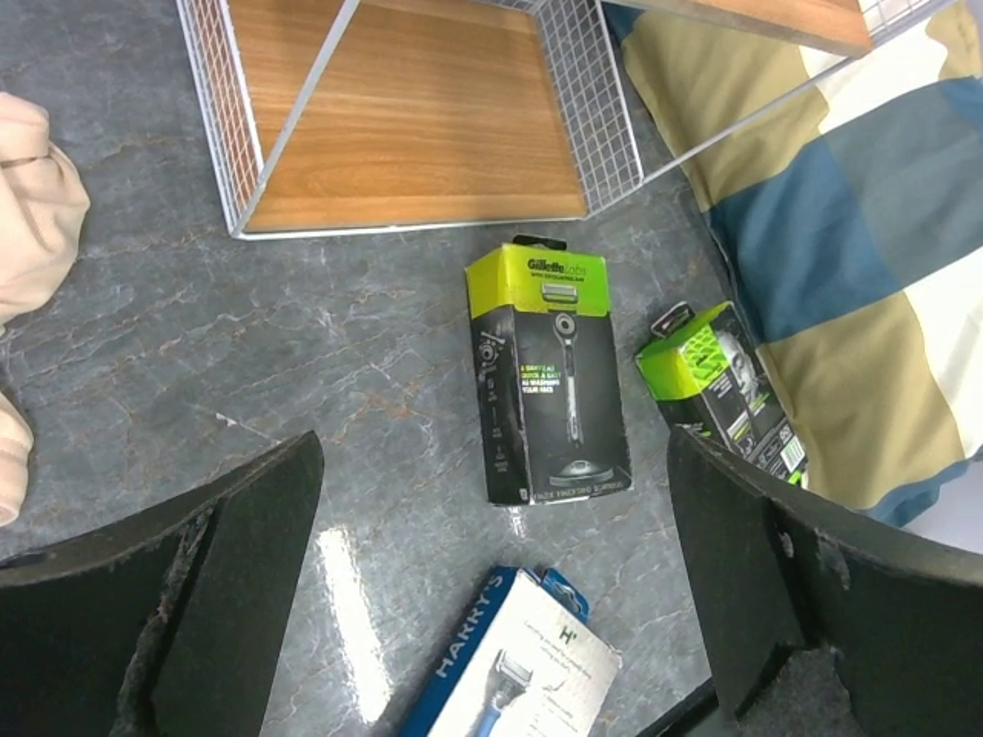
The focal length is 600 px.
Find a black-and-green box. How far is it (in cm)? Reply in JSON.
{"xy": [555, 438], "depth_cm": 42.1}
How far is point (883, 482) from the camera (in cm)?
59.5
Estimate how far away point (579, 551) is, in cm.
47.7
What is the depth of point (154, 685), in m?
0.077
